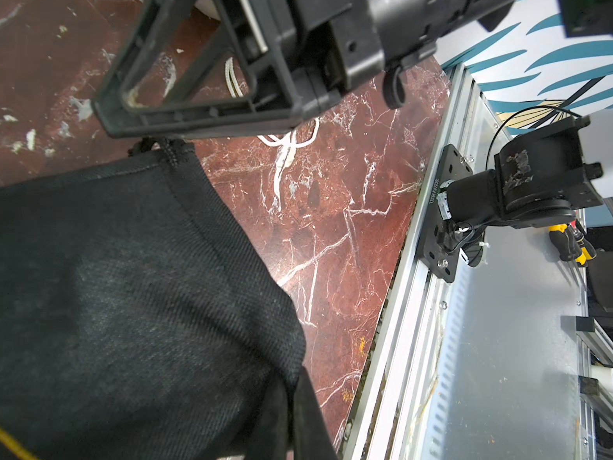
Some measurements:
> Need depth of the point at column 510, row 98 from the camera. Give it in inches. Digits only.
22
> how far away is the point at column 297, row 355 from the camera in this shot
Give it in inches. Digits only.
4
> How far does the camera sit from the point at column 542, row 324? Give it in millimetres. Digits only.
511
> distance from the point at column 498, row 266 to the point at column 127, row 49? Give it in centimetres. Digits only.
54
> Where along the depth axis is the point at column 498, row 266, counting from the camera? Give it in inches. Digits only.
18
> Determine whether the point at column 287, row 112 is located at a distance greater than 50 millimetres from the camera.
yes
